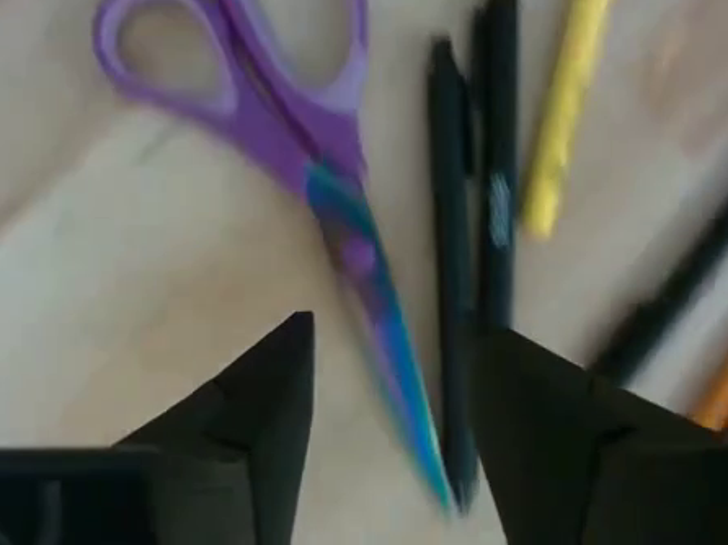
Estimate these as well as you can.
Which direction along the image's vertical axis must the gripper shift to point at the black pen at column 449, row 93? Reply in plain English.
Up in the wrist-cam view.
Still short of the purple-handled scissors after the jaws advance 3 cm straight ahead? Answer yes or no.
Yes.
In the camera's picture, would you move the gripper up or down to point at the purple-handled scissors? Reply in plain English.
Up.
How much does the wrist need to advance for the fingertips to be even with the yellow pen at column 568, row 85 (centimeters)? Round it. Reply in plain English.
7 cm forward.
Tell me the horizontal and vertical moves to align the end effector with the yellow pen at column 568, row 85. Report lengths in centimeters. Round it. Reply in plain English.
Slide 6 cm to the right and 5 cm up.
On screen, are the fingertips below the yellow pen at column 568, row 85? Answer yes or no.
Yes.
